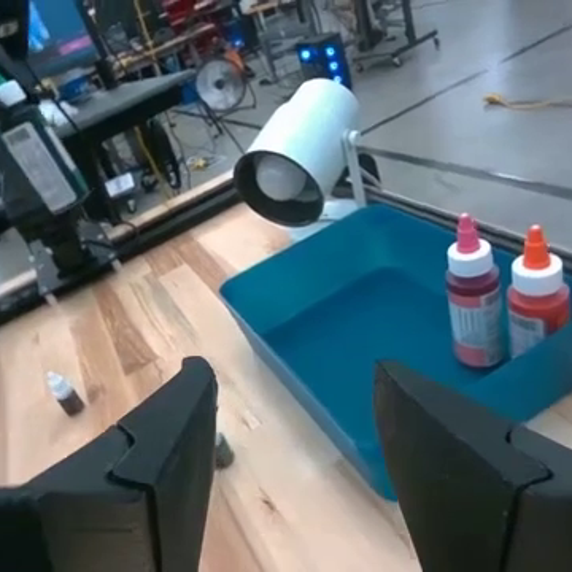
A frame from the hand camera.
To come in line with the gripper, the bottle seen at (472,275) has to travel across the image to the left.
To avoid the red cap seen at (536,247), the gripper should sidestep left.
